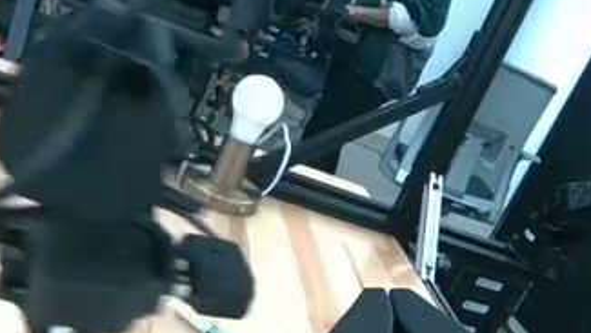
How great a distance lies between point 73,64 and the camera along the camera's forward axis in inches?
8.37

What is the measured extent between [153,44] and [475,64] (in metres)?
0.591

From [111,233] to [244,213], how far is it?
0.432 m

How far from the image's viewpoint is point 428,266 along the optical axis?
2.424 feet

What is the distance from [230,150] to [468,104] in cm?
31.2

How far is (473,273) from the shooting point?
0.848 meters

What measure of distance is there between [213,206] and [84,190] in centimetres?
44.6

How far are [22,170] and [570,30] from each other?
378.9cm

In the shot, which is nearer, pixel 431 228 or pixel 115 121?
pixel 115 121

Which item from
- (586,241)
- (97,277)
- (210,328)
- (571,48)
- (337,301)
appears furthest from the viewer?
(571,48)

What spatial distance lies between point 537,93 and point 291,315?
2326mm

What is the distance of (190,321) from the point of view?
457 millimetres

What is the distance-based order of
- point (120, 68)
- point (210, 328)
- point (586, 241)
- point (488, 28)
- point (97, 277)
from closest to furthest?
1. point (120, 68)
2. point (97, 277)
3. point (210, 328)
4. point (488, 28)
5. point (586, 241)

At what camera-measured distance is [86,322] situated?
272 millimetres

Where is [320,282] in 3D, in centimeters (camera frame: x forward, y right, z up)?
(60.5, 2.7, -12.1)

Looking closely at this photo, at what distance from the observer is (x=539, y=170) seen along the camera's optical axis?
280.3 cm

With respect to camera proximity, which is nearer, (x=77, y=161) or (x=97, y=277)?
(x=77, y=161)

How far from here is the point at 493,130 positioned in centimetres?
261.5

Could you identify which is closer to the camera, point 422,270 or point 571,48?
point 422,270

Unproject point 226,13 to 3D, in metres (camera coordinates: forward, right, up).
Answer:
(0.279, -0.031, 0.069)

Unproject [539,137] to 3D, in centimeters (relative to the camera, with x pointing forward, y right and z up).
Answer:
(283.8, 120.2, 14.4)

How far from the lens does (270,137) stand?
733 mm

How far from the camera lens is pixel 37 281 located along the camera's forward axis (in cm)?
25.7
